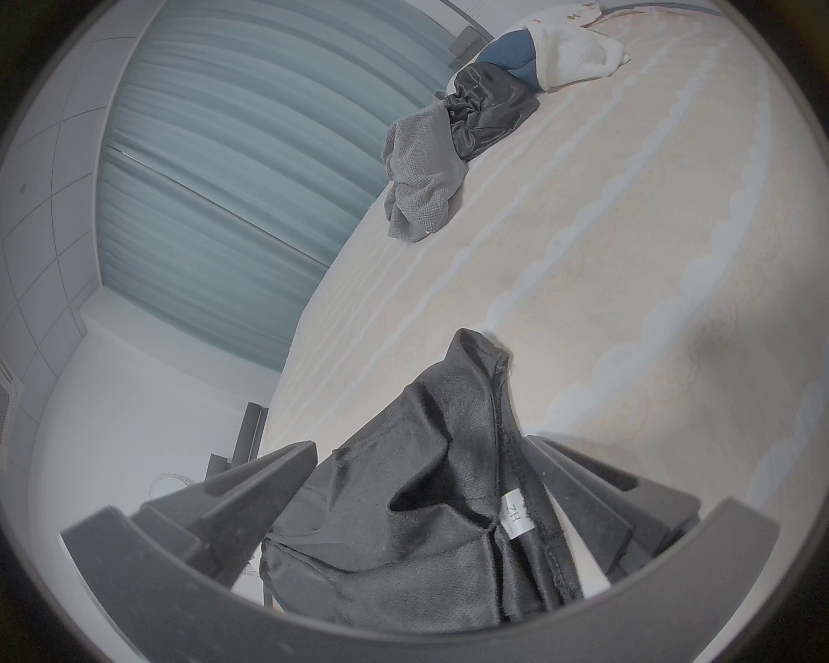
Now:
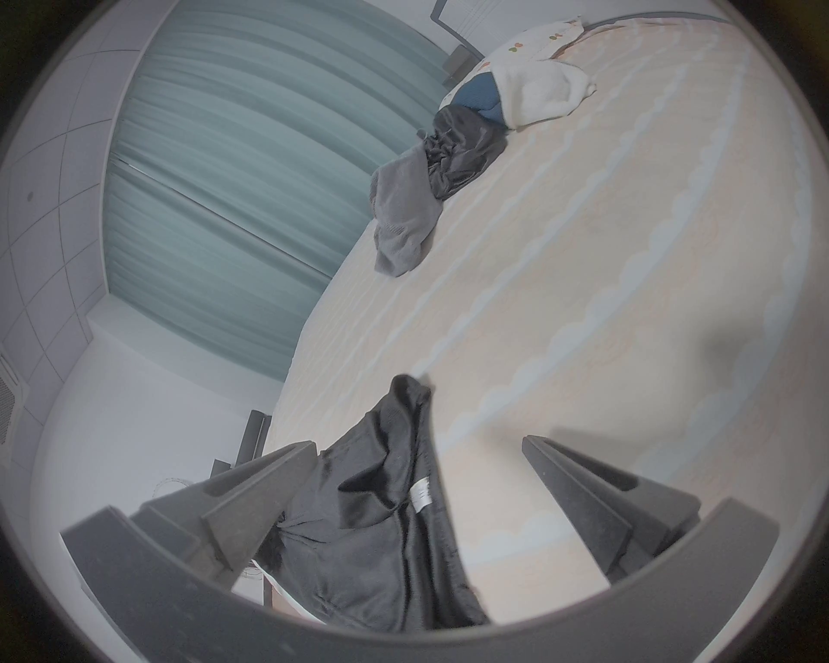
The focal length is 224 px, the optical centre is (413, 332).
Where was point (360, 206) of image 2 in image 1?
[363, 185]
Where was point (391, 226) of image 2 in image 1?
[414, 179]
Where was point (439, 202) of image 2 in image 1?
[464, 162]
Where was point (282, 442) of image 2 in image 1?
[280, 438]
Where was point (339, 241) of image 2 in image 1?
[337, 231]
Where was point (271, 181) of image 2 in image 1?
[268, 163]
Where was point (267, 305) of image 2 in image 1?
[263, 294]
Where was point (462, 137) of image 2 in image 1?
[489, 94]
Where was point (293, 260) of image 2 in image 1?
[291, 246]
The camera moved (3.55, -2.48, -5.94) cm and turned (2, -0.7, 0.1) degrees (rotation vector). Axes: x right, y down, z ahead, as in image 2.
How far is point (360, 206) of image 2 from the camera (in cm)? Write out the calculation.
Same point in image 1: (363, 185)
Lens distortion: too large to triangulate
Depth by eye ≈ 132.3 cm
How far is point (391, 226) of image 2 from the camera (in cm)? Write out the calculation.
Same point in image 1: (414, 179)
Lens distortion: too large to triangulate
Depth by eye ≈ 30.8 cm
